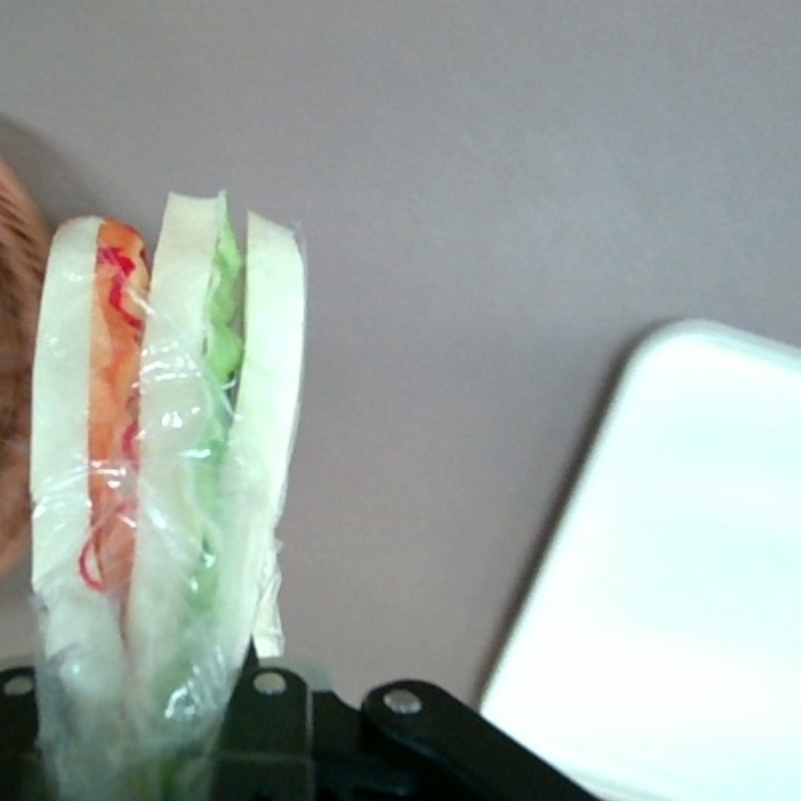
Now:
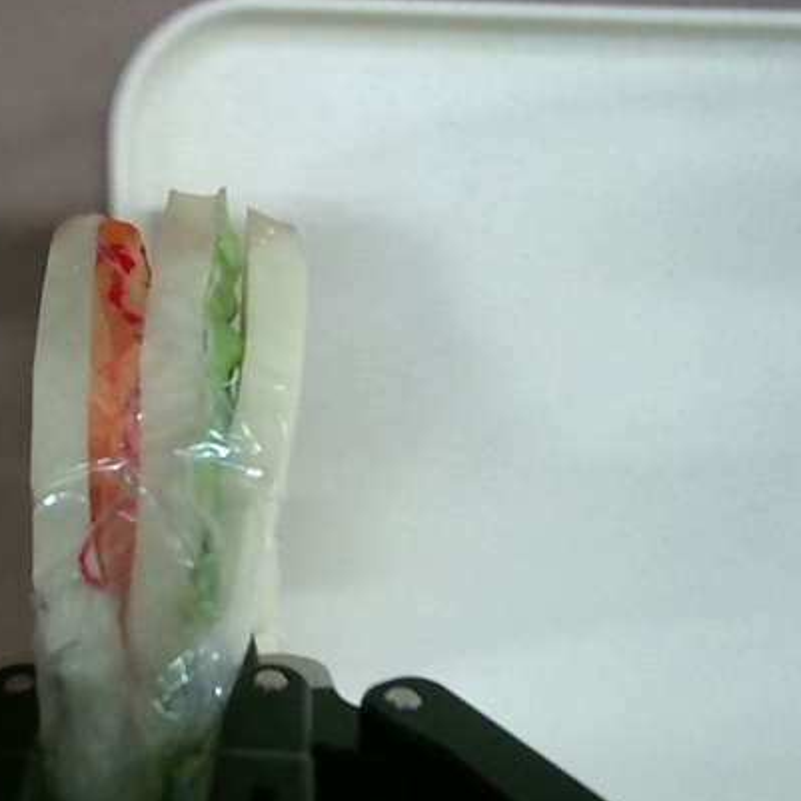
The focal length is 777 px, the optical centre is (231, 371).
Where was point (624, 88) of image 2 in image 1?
out of view
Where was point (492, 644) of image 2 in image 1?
[713, 679]
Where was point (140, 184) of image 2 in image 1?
[630, 394]
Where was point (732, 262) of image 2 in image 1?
out of view
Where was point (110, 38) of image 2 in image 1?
[639, 321]
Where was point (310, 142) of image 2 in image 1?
[717, 397]
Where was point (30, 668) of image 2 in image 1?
on the gripper
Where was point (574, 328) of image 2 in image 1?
out of view
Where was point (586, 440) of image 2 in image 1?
out of view
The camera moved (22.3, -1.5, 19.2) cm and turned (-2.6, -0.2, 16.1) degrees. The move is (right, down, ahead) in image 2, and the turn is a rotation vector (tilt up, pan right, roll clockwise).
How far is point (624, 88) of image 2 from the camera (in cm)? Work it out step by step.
In image 1: out of view, so can't triangulate
Depth ~ 19.9 cm
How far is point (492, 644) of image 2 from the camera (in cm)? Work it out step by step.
In image 1: (713, 679)
Lens distortion: small
Without the rotation = (713, 679) rotated by (2.6, 0.2, -16.1) degrees = (772, 497)
Parallax in x = 772 - 492 = 280 px
Pixels from centre = 772 - 231 = 541 px
Depth = (focal length * move right - pixels from centre * move ahead) / parallax = (777 * 22.3 - 541 * 19.2) / 280 = (17327.1 - 10387.2) / 280 = 6939.9 / 280 = 24.8 cm
